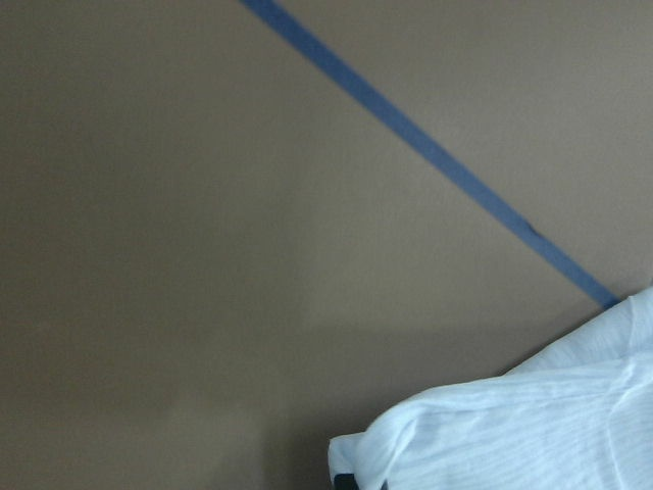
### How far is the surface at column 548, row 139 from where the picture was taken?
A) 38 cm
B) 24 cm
B) 24 cm

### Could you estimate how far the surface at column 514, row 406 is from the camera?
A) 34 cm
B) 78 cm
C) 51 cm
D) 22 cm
D) 22 cm

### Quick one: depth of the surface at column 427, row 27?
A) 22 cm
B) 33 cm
A) 22 cm

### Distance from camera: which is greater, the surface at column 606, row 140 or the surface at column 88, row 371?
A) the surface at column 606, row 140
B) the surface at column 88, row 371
A) the surface at column 606, row 140

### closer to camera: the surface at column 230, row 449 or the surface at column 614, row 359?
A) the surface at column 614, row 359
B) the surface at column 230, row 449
B) the surface at column 230, row 449

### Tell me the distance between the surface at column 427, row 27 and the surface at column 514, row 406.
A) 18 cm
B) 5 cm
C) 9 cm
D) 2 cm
A) 18 cm

